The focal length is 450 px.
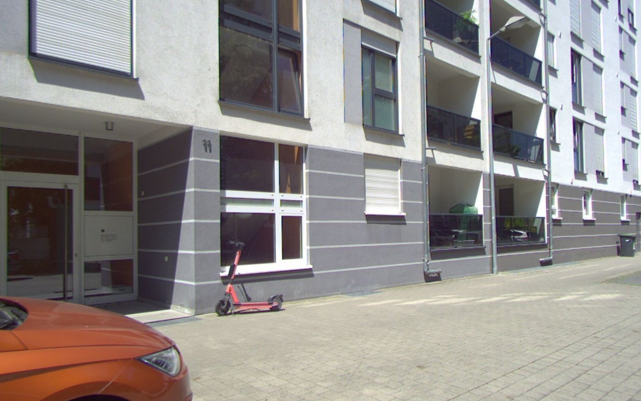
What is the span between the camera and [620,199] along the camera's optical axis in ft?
74.7

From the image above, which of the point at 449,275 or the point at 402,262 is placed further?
the point at 449,275

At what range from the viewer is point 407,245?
11.3m

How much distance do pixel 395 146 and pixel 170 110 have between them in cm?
575

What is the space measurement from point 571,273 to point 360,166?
7.71 meters

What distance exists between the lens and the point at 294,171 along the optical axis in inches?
383

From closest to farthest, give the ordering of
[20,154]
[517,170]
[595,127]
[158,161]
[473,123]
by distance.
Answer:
[158,161]
[20,154]
[473,123]
[517,170]
[595,127]

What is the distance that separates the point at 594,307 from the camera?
8.05 metres

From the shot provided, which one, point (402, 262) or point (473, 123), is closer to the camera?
point (402, 262)

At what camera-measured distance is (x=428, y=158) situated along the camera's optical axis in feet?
39.6

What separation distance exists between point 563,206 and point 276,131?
45.7 feet

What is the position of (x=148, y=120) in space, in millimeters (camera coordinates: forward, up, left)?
(7207, 1223, 2735)

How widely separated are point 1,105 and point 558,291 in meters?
11.0

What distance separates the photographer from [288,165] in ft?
32.6

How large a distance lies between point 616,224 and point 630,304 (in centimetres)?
1616

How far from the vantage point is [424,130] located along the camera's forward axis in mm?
11800

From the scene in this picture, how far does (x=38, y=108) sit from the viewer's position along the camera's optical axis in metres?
7.02

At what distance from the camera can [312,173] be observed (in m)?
9.30

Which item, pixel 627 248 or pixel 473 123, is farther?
pixel 627 248

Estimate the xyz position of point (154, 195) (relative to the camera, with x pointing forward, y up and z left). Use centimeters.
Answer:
(871, 9, 322)

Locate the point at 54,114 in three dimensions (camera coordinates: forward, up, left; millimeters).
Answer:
(7454, 1358, 4407)

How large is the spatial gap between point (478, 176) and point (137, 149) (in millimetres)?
9890

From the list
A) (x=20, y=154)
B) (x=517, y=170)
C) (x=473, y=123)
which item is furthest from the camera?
(x=517, y=170)
